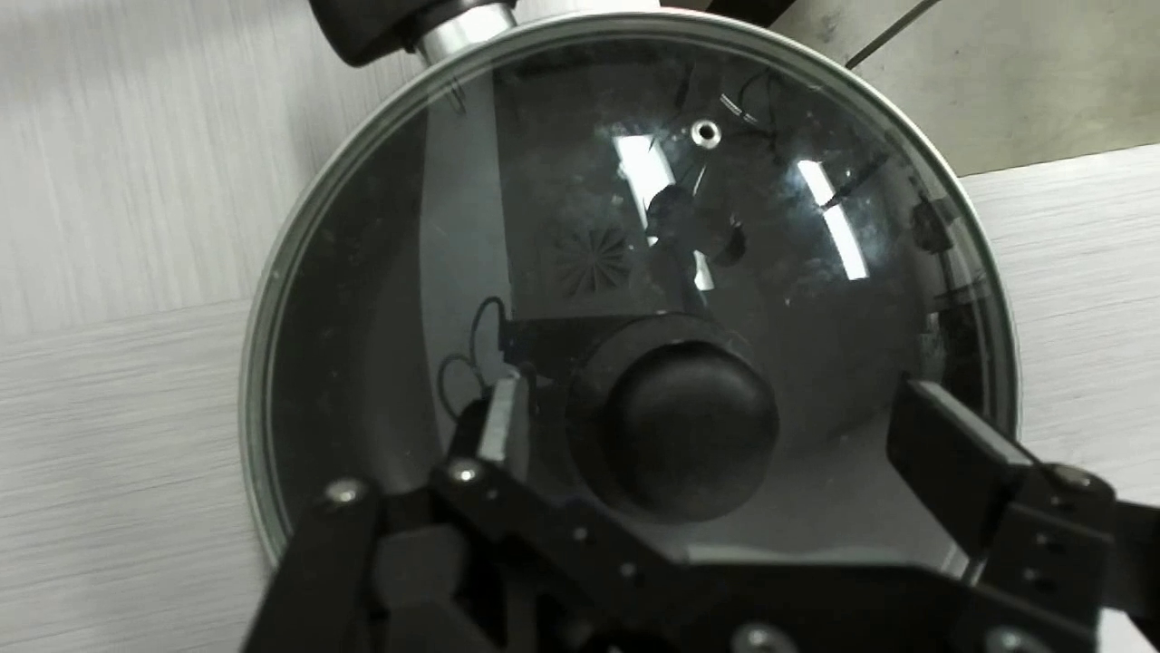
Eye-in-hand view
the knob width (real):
4 cm.
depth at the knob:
17 cm.
